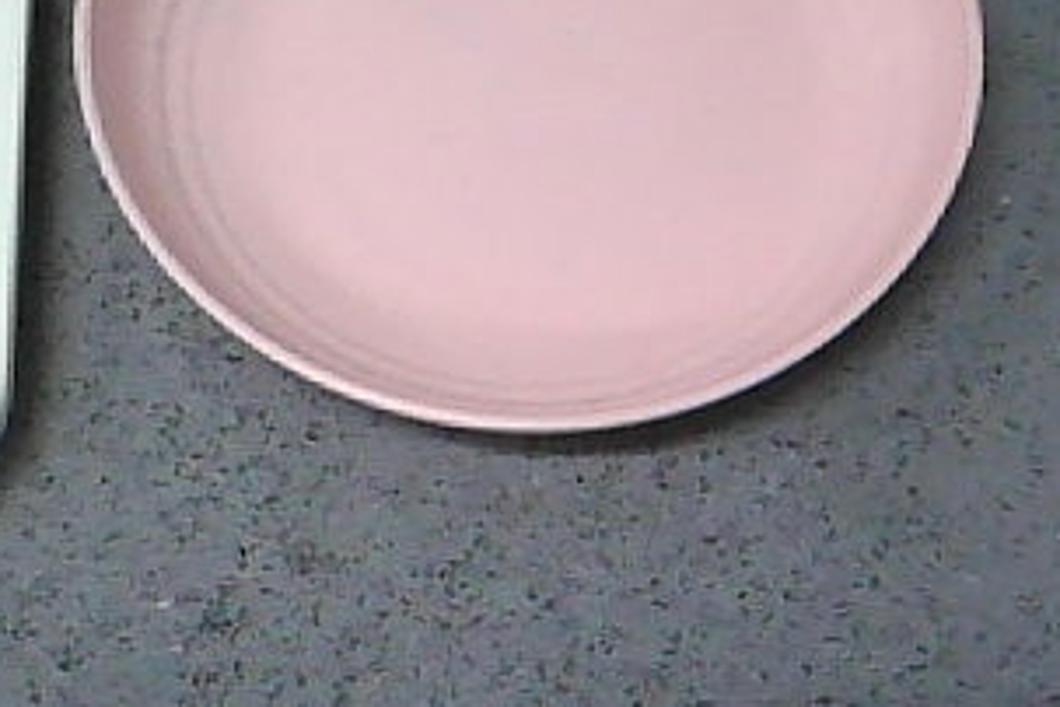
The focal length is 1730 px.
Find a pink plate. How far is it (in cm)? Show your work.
Position in the image: (533, 89)
Endpoints: (82, 92), (977, 92)
Size in the image = 977 - 82 = 895 px
Real size ≈ 19.4 cm
Distance = focal length × real size / size in the image = 1730 × 19.4 / 895 = 37.5 cm
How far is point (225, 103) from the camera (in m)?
0.40
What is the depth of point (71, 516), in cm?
36.7
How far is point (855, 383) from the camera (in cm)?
38.3
